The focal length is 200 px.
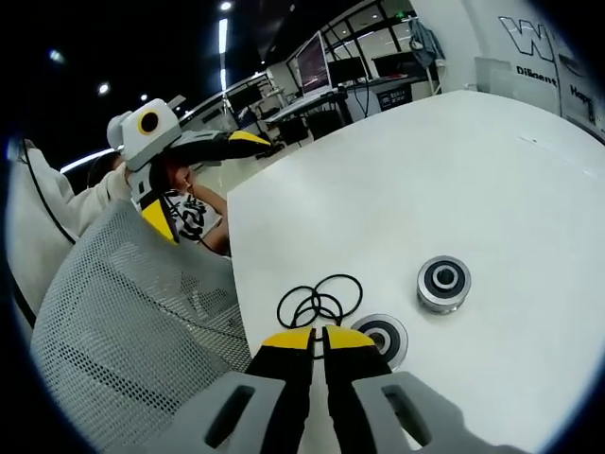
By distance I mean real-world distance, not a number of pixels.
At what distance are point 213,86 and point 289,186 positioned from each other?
5.63 metres

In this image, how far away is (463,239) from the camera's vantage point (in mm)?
146

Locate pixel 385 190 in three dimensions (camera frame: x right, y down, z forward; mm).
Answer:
(96, -54, 244)

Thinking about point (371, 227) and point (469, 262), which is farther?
point (371, 227)

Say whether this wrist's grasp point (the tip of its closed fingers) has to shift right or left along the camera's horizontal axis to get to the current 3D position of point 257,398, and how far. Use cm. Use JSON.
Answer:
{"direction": "left", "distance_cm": 2.0}

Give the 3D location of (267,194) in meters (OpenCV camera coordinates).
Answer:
(-0.086, -0.074, 0.379)

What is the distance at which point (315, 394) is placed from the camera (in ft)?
0.35

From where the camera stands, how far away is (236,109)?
3001 mm

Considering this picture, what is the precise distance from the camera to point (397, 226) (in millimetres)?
193

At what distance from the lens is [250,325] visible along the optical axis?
175 millimetres

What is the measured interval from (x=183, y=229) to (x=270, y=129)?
3944 millimetres

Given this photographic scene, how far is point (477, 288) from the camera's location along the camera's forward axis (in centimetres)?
11.1

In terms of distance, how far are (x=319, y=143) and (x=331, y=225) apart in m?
0.36

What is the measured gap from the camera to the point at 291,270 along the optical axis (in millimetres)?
209

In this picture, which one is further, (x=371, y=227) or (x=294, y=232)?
(x=294, y=232)

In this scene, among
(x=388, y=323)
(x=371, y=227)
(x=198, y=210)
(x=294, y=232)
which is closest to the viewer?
(x=388, y=323)

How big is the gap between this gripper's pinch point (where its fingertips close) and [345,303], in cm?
4.0

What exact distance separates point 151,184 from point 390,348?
25.2 centimetres

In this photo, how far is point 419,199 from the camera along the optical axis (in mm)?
207

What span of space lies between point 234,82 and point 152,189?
5696mm

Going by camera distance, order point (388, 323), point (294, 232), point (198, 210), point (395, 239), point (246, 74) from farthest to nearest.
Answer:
point (246, 74), point (198, 210), point (294, 232), point (395, 239), point (388, 323)

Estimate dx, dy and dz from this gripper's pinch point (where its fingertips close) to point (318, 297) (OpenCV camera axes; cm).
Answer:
(0.2, -0.5, 4.5)

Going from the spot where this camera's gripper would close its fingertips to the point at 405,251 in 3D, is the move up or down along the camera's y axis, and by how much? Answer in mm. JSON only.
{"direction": "up", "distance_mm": 45}

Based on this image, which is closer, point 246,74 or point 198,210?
point 198,210

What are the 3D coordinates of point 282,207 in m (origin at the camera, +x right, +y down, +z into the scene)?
(-0.046, -0.039, 0.315)

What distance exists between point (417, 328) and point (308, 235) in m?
0.16

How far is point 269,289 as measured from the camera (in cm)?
20.0
